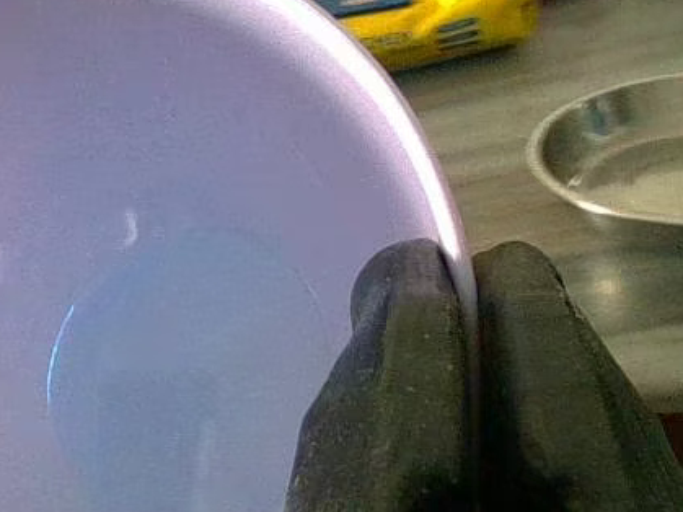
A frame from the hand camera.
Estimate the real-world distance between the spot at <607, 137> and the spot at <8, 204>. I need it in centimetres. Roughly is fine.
I'd say 29 cm.
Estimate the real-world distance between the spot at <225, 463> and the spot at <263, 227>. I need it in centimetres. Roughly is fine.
I'd say 5 cm.
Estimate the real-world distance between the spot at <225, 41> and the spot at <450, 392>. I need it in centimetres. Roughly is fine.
I'd say 8 cm.
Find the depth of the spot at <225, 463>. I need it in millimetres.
It's about 137 mm away.
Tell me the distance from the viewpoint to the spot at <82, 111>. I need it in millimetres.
Roughly 136 mm from the viewpoint.
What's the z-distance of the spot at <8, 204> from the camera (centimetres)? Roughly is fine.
15 cm or so.
